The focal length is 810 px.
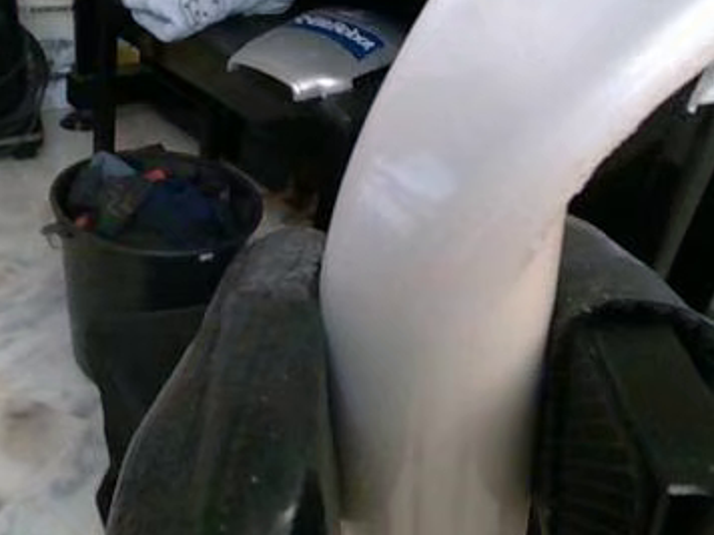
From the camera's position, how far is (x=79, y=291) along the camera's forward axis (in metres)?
1.043

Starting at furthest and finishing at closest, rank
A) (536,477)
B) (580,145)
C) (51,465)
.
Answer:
1. (51,465)
2. (536,477)
3. (580,145)

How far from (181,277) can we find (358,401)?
0.949 m

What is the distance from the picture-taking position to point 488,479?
0.248ft

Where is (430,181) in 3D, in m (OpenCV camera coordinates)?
(0.006, -0.007, 0.063)

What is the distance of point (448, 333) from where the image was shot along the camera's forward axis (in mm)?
66

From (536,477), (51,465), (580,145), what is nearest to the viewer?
(580,145)

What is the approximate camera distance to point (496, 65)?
6.1 centimetres

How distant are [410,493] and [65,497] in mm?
958

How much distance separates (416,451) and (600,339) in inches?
0.73

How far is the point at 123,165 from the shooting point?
1091 mm

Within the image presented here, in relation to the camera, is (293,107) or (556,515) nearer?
(556,515)

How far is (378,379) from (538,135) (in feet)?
0.080

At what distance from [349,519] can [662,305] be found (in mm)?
35

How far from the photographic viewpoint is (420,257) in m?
0.064

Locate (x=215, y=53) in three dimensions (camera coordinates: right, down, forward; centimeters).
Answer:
(-19.2, -29.4, 107.0)

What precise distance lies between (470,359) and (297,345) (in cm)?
1.4

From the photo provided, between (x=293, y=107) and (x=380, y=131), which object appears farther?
(x=293, y=107)

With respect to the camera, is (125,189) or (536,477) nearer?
(536,477)

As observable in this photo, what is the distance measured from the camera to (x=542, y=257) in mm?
65

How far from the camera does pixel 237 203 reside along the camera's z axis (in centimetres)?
108.9

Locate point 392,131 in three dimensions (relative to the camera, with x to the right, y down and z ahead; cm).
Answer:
(0.3, -1.1, 6.6)

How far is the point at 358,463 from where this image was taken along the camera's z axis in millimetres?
75
